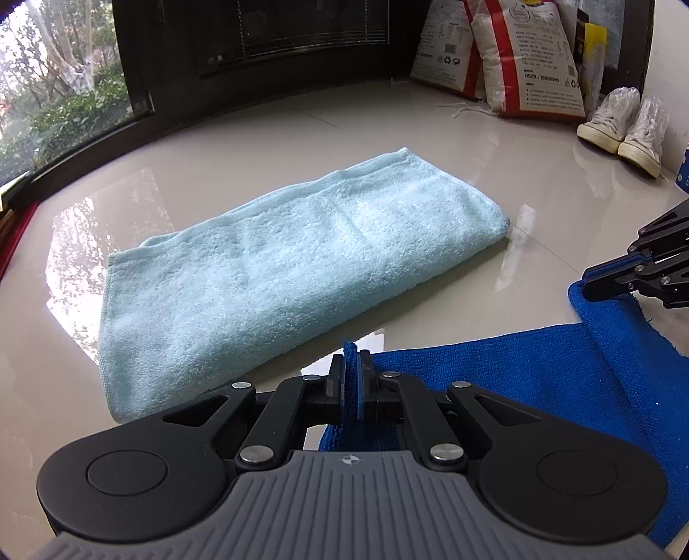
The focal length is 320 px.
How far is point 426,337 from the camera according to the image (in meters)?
0.186

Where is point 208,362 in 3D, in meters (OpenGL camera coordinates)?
(-0.077, -0.042, -0.155)

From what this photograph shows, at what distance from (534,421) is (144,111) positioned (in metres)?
0.754

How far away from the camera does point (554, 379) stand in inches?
6.00

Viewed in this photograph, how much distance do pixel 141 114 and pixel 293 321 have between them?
25.31 inches

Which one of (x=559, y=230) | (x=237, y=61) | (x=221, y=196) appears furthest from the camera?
(x=237, y=61)

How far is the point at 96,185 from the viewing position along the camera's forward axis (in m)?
0.413

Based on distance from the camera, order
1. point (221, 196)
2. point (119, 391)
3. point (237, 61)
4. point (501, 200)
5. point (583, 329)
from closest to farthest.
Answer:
point (119, 391), point (583, 329), point (501, 200), point (221, 196), point (237, 61)

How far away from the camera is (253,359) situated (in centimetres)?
16.6

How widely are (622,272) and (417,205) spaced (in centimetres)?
16.5

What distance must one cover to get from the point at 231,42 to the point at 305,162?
0.439 meters

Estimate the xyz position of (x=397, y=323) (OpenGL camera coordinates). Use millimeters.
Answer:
(27, -24, -194)

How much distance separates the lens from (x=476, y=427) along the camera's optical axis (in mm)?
73

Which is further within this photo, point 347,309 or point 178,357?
point 347,309

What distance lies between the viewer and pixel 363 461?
0.191 feet

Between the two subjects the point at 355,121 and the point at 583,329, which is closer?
the point at 583,329

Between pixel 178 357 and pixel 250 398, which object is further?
pixel 178 357

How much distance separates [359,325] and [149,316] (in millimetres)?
134

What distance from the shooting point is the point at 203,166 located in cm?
39.0

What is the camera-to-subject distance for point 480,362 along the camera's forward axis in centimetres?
16.7

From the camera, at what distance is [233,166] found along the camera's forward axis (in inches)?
14.86

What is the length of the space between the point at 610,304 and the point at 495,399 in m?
0.178

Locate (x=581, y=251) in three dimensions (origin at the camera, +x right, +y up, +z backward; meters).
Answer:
(0.204, 0.029, -0.237)
